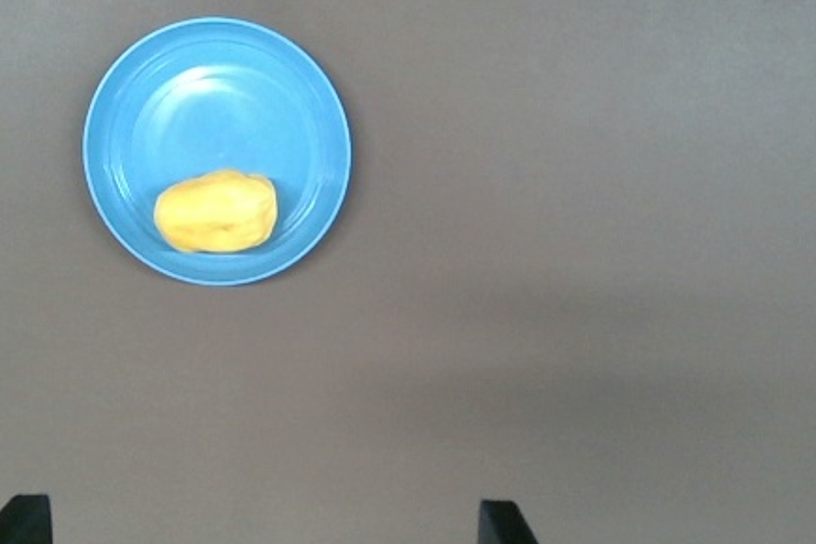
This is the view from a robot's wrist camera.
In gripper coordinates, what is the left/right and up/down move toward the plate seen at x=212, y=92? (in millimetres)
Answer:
Move 66 mm to the left and 133 mm up.
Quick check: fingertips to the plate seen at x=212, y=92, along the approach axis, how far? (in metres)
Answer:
Roughly 0.404 m ahead of the tips.
